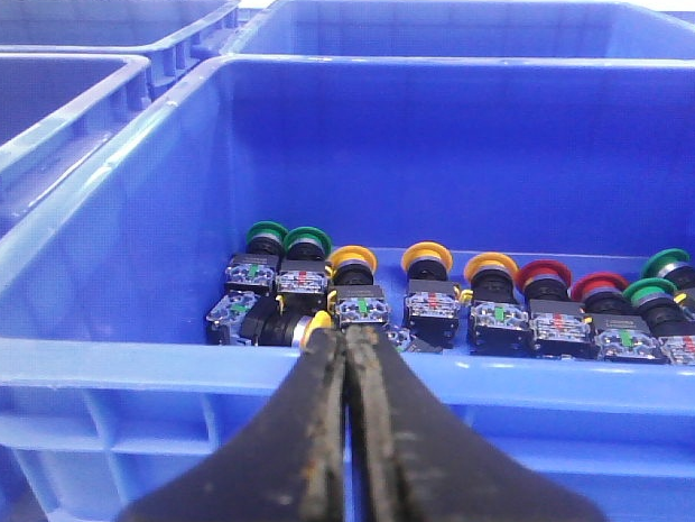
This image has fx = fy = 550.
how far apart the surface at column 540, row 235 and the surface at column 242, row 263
24.4 centimetres

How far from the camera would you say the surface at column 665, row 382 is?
13.5 centimetres

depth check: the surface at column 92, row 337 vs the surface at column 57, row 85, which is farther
the surface at column 57, row 85

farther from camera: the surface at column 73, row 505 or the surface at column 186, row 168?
the surface at column 186, row 168

